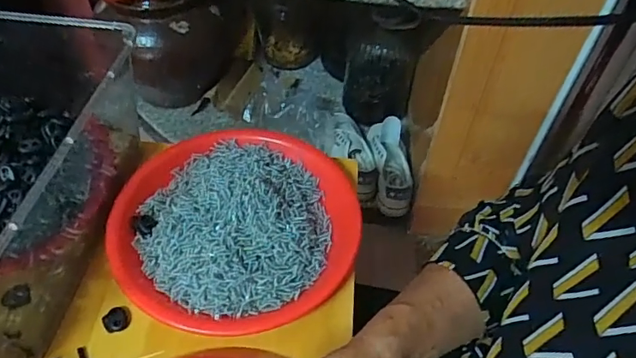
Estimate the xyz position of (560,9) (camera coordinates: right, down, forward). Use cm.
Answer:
(33.6, -23.5, 69.7)

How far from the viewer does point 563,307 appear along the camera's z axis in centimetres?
25.8

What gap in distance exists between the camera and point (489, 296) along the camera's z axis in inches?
14.73

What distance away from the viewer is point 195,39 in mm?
1183

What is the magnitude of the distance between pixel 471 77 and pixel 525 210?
476mm

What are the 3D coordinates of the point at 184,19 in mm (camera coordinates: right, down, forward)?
(-294, -353, 1108)

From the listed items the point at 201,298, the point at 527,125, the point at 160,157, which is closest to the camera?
the point at 201,298

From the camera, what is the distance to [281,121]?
1172 millimetres

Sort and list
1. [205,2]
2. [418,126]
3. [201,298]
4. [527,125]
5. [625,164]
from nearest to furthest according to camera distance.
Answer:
[625,164], [201,298], [527,125], [205,2], [418,126]

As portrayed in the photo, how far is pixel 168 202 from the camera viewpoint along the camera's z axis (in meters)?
0.498

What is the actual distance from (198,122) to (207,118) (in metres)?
0.030

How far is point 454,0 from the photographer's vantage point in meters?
0.727

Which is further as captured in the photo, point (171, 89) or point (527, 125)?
point (171, 89)

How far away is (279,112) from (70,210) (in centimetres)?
75.2

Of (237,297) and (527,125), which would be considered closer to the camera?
(237,297)

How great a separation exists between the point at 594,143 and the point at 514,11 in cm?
44.8

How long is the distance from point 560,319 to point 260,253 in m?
0.257

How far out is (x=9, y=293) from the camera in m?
0.418

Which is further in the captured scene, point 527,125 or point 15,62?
point 527,125

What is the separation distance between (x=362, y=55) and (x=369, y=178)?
0.304 metres

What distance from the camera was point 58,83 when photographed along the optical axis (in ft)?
1.822

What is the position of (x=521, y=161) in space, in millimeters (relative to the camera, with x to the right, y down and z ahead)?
(383, -33, 945)

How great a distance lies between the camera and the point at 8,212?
1.443ft
